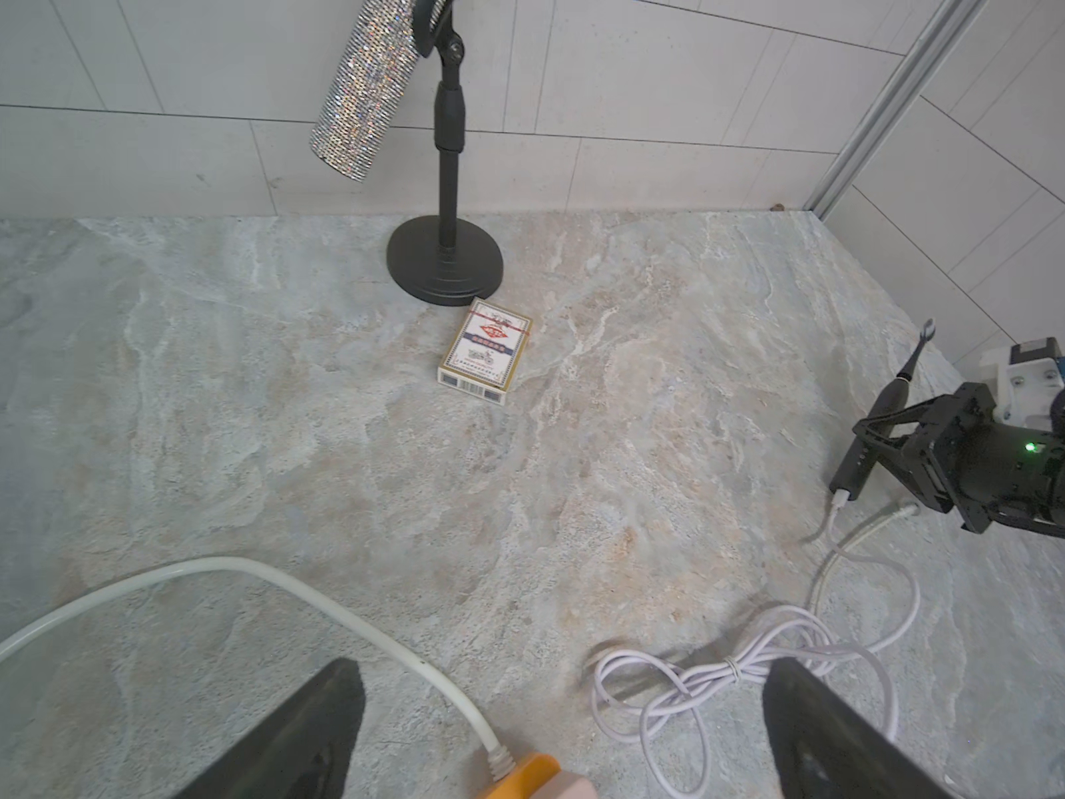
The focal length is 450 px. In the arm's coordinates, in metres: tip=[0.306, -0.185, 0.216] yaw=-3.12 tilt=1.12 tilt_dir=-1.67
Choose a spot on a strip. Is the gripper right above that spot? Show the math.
Strip: pixel (528, 774)
Going straight down, the gripper lands at: (484, 734)
Gap right in the picture ~ 0.023 m
Gap up in the picture ~ -0.016 m
Picture right, in the arm's axes = (cos(yaw), sin(yaw)) = (cos(-3.12), sin(-3.12)) = (-1.000, -0.022)
Picture up, in the arm's axes = (-sin(yaw), cos(yaw)) = (0.022, -1.000)
Move = gap right * picture right + gap up * picture up = 0.023 * (-1.000, -0.022) + (-0.016) * (0.022, -1.000) = (-0.023, 0.015) m
Target = tip + move = (0.306, -0.185) + (-0.023, 0.015) = (0.283, -0.170) m
Distance to move = sqrt((-0.023)**2 + 0.015**2) = 0.027 m
Lined up (within 0.02 m)? 0.027 >= 0.02, so no
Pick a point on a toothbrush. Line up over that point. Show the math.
Toothbrush: pixel (856, 467)
Going straight down, the gripper lands at: (484, 734)
Gap right in the picture ~ 0.314 m
Gap up in the picture ~ 0.193 m
Picture right, in the arm's axes = (cos(yaw), sin(yaw)) = (cos(-3.12), sin(-3.12)) = (-1.000, -0.022)
Picture up, in the arm's axes = (-sin(yaw), cos(yaw)) = (0.022, -1.000)
Move = gap right * picture right + gap up * picture up = 0.314 * (-1.000, -0.022) + 0.193 * (0.022, -1.000) = (-0.310, -0.200) m
Target = tip + move = (0.306, -0.185) + (-0.310, -0.200) = (-0.004, -0.385) m
Distance to move = sqrt((-0.310)**2 + (-0.200)**2) = 0.369 m
Lined up before moving (within 0.02 m)? 0.369 >= 0.02, so no
